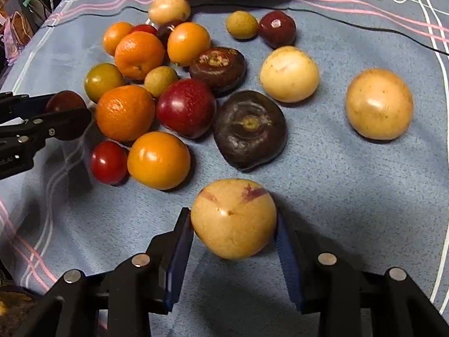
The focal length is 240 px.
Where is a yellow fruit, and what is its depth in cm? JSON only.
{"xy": [234, 218], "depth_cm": 9.8}
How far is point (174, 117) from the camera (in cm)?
14.5
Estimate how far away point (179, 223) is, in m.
0.104
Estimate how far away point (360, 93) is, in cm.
12.4
